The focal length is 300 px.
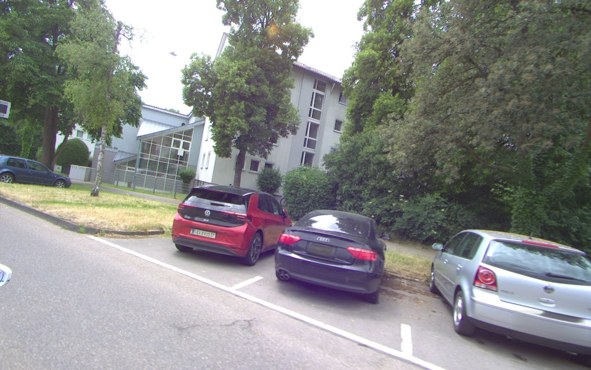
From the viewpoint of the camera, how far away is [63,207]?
866 centimetres

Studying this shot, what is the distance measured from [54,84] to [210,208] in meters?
18.6

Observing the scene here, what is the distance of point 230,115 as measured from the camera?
17241mm

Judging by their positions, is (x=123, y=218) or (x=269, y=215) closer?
(x=269, y=215)

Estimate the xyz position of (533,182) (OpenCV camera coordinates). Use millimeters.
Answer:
(6001, -259, 7685)

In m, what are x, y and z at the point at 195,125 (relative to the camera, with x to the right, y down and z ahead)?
(-10.67, -6.84, 31.95)

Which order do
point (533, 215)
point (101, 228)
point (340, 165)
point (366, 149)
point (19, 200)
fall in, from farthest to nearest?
point (340, 165) → point (366, 149) → point (19, 200) → point (533, 215) → point (101, 228)

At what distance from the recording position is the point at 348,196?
1601cm

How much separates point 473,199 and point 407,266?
7.37 metres

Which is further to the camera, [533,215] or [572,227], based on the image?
[572,227]

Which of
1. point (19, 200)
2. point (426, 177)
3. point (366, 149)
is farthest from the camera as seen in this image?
point (366, 149)

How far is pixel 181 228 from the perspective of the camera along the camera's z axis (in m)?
5.92

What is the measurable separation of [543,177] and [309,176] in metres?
10.9

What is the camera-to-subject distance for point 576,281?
3.56 m

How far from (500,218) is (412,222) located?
171 inches

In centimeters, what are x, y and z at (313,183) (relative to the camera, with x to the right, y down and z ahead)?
(90, -51, 1616)

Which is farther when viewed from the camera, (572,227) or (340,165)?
(340,165)

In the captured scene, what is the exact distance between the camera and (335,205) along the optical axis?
57.5 ft

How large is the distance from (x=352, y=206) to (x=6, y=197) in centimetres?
1320

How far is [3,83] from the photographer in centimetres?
1792

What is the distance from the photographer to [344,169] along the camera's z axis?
52.5 ft

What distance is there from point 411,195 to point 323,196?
440 centimetres

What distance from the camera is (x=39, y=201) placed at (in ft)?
29.2
